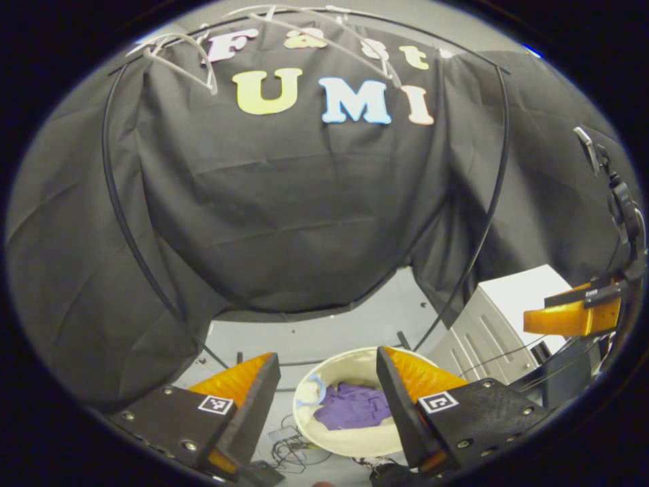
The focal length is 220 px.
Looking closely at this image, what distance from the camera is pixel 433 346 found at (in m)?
0.98

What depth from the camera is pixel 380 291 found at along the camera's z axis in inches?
54.61

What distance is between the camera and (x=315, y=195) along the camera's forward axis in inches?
40.19

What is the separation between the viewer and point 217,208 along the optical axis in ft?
3.04

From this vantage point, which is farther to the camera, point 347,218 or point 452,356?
point 347,218

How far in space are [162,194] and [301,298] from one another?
3.295ft

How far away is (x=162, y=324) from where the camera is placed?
75.0 centimetres

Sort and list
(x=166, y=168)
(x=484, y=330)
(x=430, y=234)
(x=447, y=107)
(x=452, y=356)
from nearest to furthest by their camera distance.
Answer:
(x=484, y=330), (x=452, y=356), (x=166, y=168), (x=447, y=107), (x=430, y=234)

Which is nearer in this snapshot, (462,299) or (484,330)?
(484,330)

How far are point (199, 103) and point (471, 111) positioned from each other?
152.2 centimetres

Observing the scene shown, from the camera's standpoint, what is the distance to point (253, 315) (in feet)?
3.95

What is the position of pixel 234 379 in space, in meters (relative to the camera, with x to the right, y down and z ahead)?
(-0.052, 0.089, 0.092)

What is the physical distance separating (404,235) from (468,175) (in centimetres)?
60.6

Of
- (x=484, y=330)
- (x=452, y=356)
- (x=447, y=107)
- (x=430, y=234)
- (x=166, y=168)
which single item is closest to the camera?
(x=484, y=330)

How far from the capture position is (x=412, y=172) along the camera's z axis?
1.10 metres

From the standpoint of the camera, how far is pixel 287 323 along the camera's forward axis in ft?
3.83

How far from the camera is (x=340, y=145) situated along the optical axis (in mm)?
947

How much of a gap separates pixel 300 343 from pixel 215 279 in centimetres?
62.6

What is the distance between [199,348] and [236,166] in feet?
3.63

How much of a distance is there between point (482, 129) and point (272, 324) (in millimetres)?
1828

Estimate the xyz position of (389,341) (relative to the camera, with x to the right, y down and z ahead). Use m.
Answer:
(0.358, 0.609, 1.039)

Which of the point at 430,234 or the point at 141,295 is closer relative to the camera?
the point at 141,295

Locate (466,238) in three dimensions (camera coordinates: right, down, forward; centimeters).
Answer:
(87.5, -3.8, 112.5)
